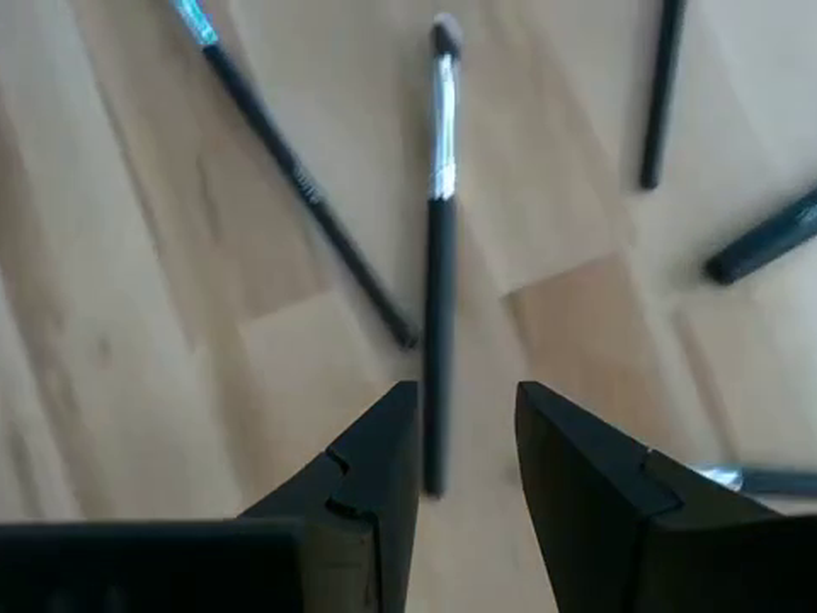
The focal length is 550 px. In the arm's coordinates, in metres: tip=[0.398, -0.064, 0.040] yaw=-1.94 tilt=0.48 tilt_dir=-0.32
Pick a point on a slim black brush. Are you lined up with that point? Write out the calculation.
Slim black brush: pixel (439, 237)
Where the gripper would land: (466, 391)
Gap right in the picture: about -0.008 m
Gap up in the picture: about 0.043 m
Picture right, in the arm's axes = (cos(yaw), sin(yaw)) = (cos(-1.94), sin(-1.94)) = (-0.361, -0.933)
Picture up, in the arm's axes = (-sin(yaw), cos(yaw)) = (0.933, -0.361)
Move = gap right * picture right + gap up * picture up = -0.008 * (-0.361, -0.933) + 0.043 * (0.933, -0.361) = (0.043, -0.008) m
New position = tip + move = (0.398, -0.064) + (0.043, -0.008) = (0.441, -0.072) m
Length of the move = sqrt(0.043^2 + (-0.008)^2) = 0.044 m
Lined up (within 0.02 m)? 0.044 >= 0.02, so no
